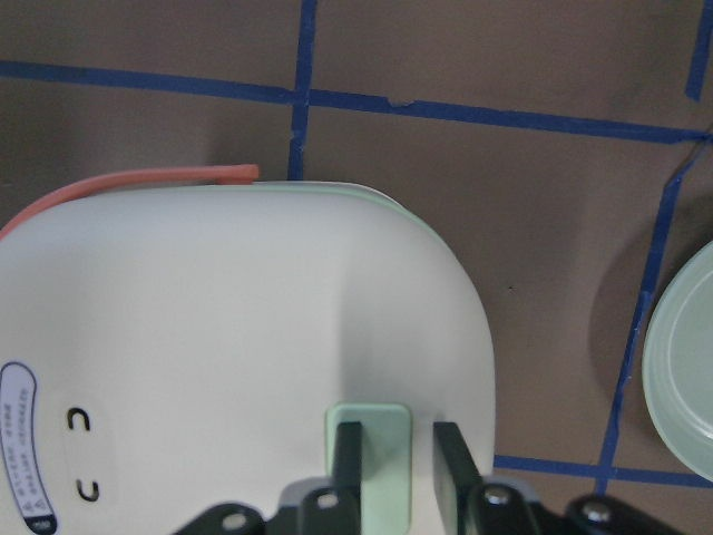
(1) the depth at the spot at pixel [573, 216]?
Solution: 33.9 cm
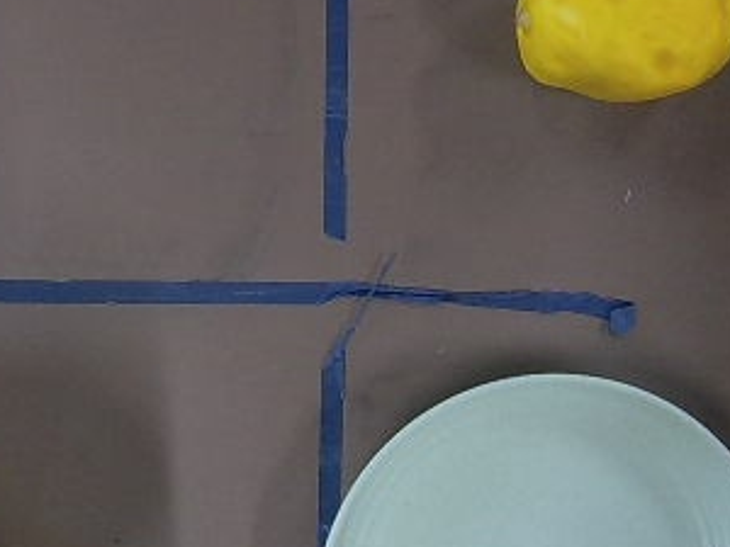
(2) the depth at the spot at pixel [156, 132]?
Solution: 47.6 cm
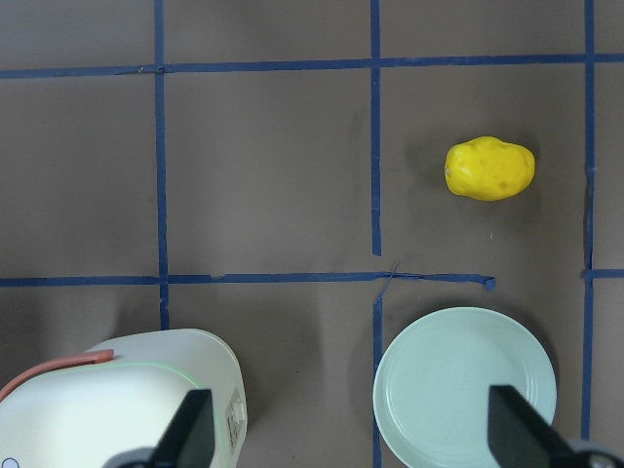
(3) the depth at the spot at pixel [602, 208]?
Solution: 50.2 cm
